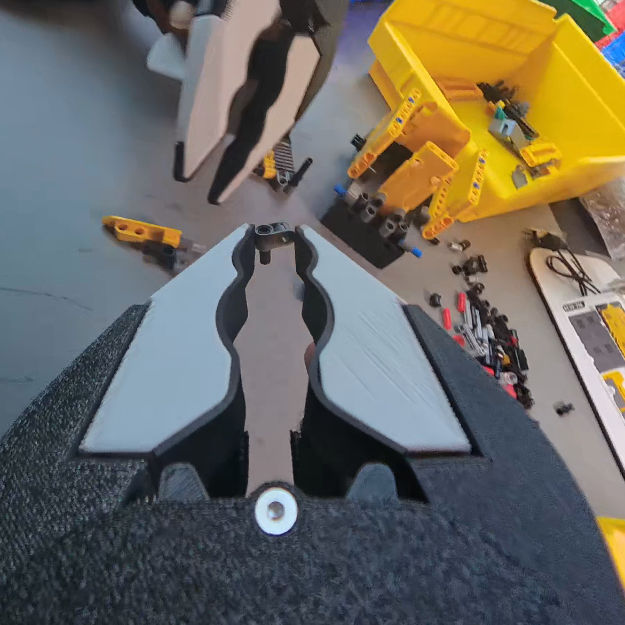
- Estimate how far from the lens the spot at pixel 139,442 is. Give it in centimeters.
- Looks like 6.5 centimeters.
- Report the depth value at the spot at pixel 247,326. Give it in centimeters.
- I'd estimate 20.5 centimeters.
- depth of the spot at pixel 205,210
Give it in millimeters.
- Roughly 216 millimeters from the viewpoint.
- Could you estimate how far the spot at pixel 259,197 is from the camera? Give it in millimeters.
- 241 millimeters.
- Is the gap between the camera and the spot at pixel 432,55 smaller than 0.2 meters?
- No
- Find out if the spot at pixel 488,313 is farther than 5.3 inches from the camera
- Yes
